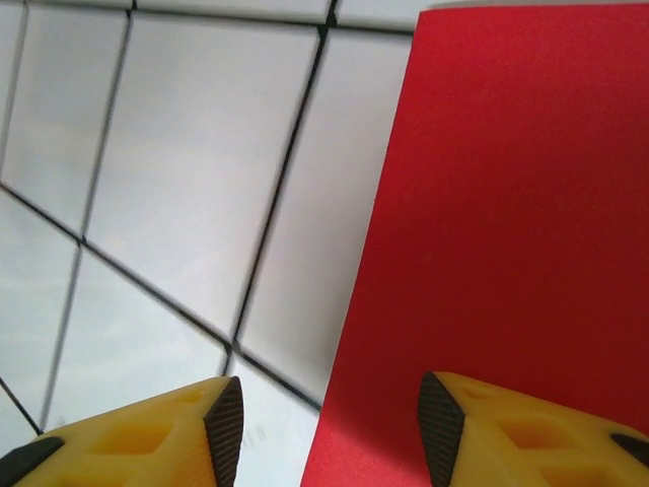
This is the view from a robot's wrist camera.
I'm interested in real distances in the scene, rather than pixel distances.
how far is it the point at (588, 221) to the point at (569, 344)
About 2.4 centimeters apart.

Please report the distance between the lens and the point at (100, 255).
It's about 16.9 centimeters away.

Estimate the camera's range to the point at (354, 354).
That's 10.2 centimeters.

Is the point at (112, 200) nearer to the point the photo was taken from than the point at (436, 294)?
No

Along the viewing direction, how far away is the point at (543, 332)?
It's 7.9 centimeters away.

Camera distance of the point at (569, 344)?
It's 7.7 centimeters away.

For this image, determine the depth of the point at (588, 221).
7.5 centimeters or so.

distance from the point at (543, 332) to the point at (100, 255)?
I'd say 16.6 centimeters.

